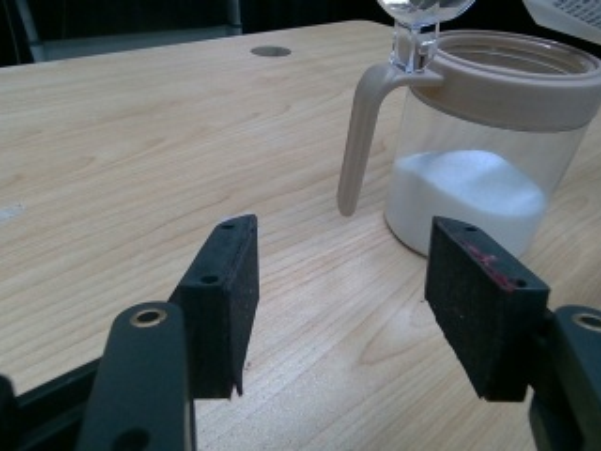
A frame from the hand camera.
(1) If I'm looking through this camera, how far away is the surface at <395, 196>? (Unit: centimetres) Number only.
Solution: 21.2
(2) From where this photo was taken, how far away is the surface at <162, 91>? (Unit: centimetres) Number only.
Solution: 37.4
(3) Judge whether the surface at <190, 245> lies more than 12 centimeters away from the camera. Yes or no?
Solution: Yes.
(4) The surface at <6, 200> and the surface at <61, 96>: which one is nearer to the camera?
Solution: surface at <6, 200>
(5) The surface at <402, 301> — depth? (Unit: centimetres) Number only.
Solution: 18.3
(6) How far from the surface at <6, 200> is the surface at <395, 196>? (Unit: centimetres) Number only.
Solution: 21.7
